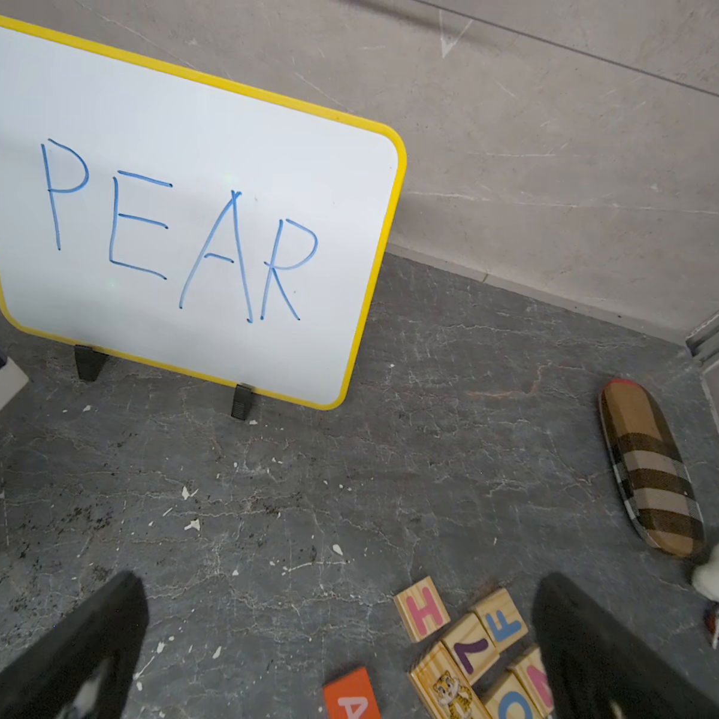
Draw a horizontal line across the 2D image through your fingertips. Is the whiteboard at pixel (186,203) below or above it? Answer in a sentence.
In the 2D image, the whiteboard at pixel (186,203) is above the fingertips.
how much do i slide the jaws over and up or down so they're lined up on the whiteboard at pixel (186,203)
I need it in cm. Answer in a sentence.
Move 11.5cm left and 5.3cm up.
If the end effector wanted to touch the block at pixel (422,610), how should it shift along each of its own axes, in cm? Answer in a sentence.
Travel 5.3cm right, 19.3cm down and 12.2cm forward.
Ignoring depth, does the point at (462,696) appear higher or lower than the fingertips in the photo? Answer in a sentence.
In the photo, the point at (462,696) appears lower than the fingertips.
